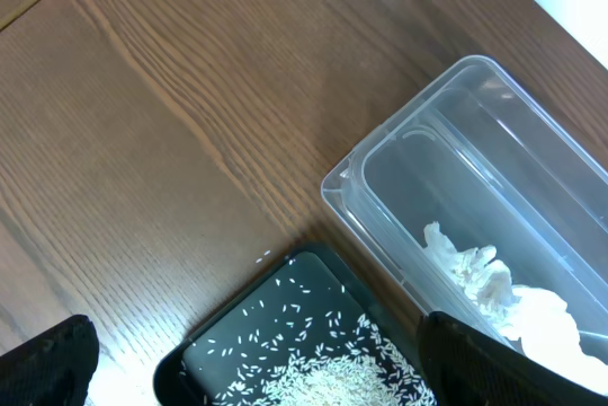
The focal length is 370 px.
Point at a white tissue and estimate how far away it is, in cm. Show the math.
Location: (524, 310)
Edges: (499, 332), (536, 288)
Span in pixels = √((536 − 499)² + (332 − 288)²) = 57 px
Physical span ≈ 4.9 cm
Depth = focal length × physical span ÷ span in pixels = 370 × 4.9 ÷ 57 = 31.8 cm
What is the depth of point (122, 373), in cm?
33.5
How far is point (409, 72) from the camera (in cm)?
36.8
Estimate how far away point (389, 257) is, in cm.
34.2
